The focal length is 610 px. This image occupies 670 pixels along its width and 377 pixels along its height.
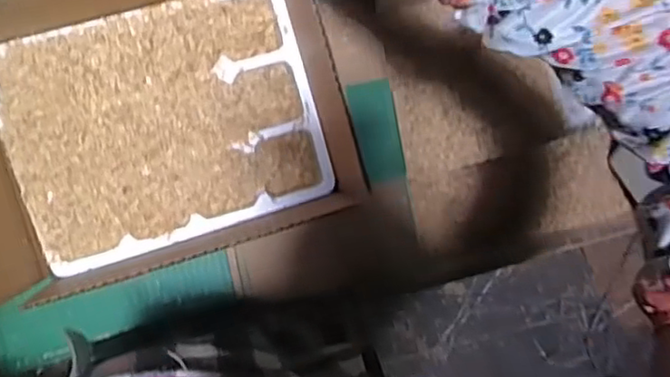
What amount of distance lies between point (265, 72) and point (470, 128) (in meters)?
0.269

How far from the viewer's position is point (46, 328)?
0.563 metres

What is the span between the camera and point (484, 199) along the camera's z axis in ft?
2.542

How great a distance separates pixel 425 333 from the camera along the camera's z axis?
152.4cm

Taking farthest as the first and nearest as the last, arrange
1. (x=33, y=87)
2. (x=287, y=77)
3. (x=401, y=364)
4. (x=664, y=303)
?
(x=401, y=364) → (x=287, y=77) → (x=33, y=87) → (x=664, y=303)

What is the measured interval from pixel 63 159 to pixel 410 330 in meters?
1.177

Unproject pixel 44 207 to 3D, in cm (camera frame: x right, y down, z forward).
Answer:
(-22.6, 1.5, 45.8)

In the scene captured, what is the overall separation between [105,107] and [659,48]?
0.373m

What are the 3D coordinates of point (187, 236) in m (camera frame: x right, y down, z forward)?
(-0.122, 0.040, 0.491)

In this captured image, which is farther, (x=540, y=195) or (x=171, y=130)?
(x=540, y=195)

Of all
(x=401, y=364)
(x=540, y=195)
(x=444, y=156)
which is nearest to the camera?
(x=444, y=156)

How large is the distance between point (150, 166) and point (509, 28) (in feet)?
0.956

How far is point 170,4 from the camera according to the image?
479 mm

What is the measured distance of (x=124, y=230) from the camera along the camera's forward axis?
475 millimetres

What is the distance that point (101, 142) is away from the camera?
465mm

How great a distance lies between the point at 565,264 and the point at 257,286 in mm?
1147

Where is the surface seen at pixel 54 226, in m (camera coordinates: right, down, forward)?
(-0.219, 0.029, 0.461)

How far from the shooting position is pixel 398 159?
608mm

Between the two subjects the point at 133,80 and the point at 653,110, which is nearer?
the point at 653,110

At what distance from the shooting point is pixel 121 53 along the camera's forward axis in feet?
1.537

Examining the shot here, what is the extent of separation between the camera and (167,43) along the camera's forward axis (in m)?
0.476

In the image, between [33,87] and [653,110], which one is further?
[33,87]

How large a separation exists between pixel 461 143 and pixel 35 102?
429mm
